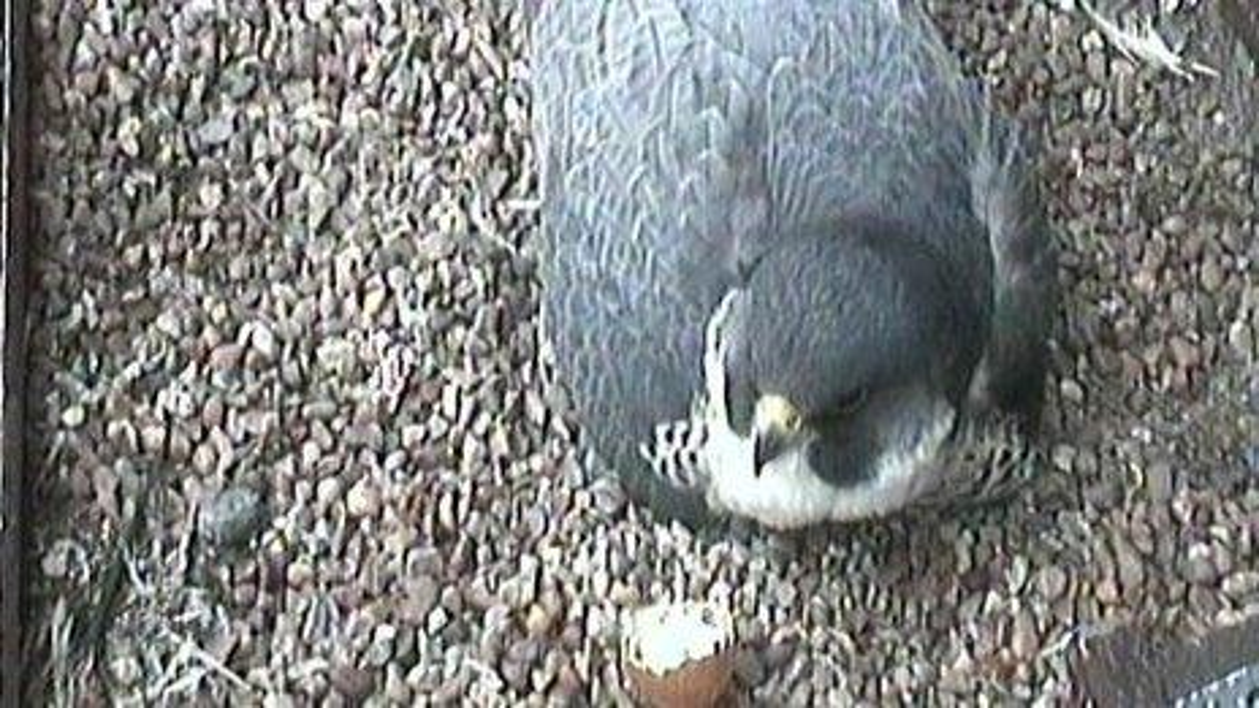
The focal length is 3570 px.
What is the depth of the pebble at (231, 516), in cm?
140.3
